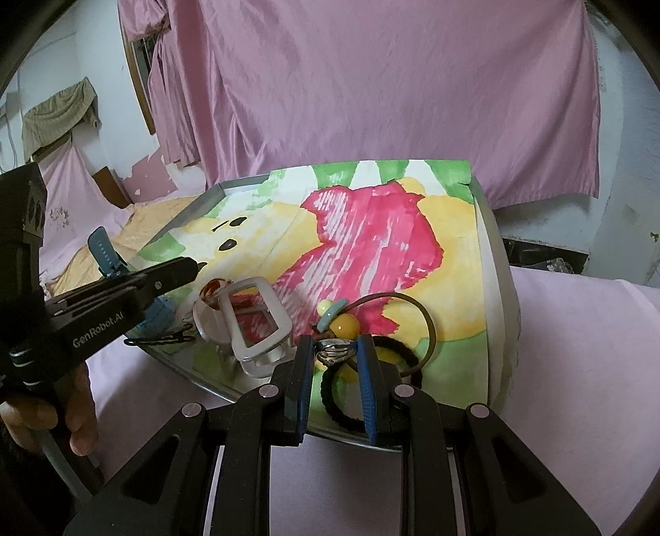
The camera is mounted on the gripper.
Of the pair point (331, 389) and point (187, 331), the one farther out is point (187, 331).
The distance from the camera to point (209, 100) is 0.72 meters.
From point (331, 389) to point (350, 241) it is 0.13 meters.
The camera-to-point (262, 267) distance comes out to 0.21 meters.
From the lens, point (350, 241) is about 0.22 meters away.
